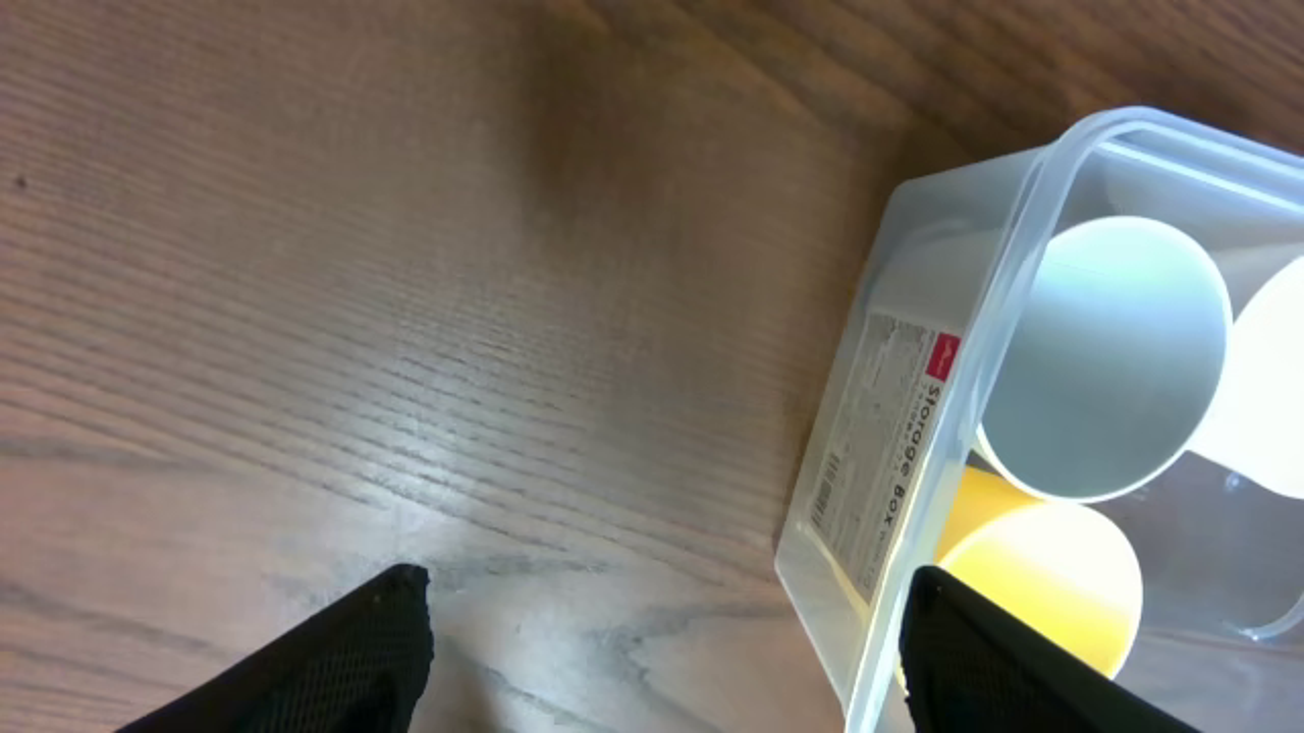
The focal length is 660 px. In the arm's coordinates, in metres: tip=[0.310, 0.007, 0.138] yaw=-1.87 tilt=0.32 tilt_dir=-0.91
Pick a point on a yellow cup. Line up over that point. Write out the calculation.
Yellow cup: at (1040, 552)
Where the gripper would land: (578, 379)
Error right in the image ≈ 0.130 m
Error up in the image ≈ -0.039 m
Image right, in the arm's axes = (cos(yaw), sin(yaw)) = (cos(-1.87), sin(-1.87)) = (-0.295, -0.956)
Image up, in the arm's axes = (-sin(yaw), cos(yaw)) = (0.956, -0.295)
Move = error right · image right + error up · image up = 0.130 · (-0.295, -0.956) + (-0.039) · (0.956, -0.295) = (-0.076, -0.113) m
Goal = tip + move = (0.310, 0.007) + (-0.076, -0.113) = (0.234, -0.106) m
Distance to move = √((-0.076)² + (-0.113)²) = 0.136 m
Lined up before the move (within 0.02 m)? 0.136 ≥ 0.02, so no
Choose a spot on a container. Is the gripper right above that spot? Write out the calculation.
Container: at (1137, 163)
Where the gripper would land: (578, 379)
Error right in the image ≈ 0.130 m
Error up in the image ≈ 0.070 m
Image right, in the arm's axes = (cos(yaw), sin(yaw)) = (cos(-1.87), sin(-1.87)) = (-0.295, -0.956)
Image up, in the arm's axes = (-sin(yaw), cos(yaw)) = (0.956, -0.295)
Move = error right · image right + error up · image up = 0.130 · (-0.295, -0.956) + 0.070 · (0.956, -0.295) = (0.029, -0.145) m
Goal = tip + move = (0.310, 0.007) + (0.029, -0.145) = (0.339, -0.138) m
Distance to move = √(0.029² + (-0.145)²) = 0.148 m
Lined up (within 0.02 m)? 0.148 ≥ 0.02, so no
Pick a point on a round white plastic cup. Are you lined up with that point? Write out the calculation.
Round white plastic cup: at (1111, 367)
Where the gripper would land: (578, 379)
Error right in the image ≈ 0.163 m
Error up in the image ≈ 0.012 m
Image right, in the arm's axes = (cos(yaw), sin(yaw)) = (cos(-1.87), sin(-1.87)) = (-0.295, -0.956)
Image up, in the arm's axes = (-sin(yaw), cos(yaw)) = (0.956, -0.295)
Move = error right · image right + error up · image up = 0.163 · (-0.295, -0.956) + 0.012 · (0.956, -0.295) = (-0.037, -0.159) m
Goal = tip + move = (0.310, 0.007) + (-0.037, -0.159) = (0.273, -0.152) m
Distance to move = √((-0.037)² + (-0.159)²) = 0.163 m
Lined up (within 0.02 m)? 0.163 ≥ 0.02, so no
